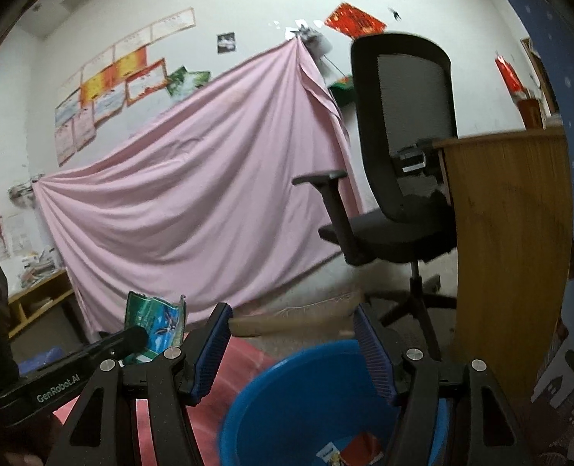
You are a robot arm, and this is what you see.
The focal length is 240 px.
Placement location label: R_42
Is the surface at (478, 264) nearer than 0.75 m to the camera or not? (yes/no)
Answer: yes
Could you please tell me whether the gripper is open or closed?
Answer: The gripper is open, with a wide gap between its two fingers.
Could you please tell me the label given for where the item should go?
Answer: The placement location label is R_42.
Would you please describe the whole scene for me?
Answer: The view shows an indoor room seen at a tilt, with dark gripper fingers reaching in from the bottom above a round blue container. A large pink cloth hangs against a pale wall, with a row of colourful sheets of paper above it. A black office chair stands on the right beside a brown piece of furniture.
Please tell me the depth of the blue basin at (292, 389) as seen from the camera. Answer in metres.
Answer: about 0.295 m
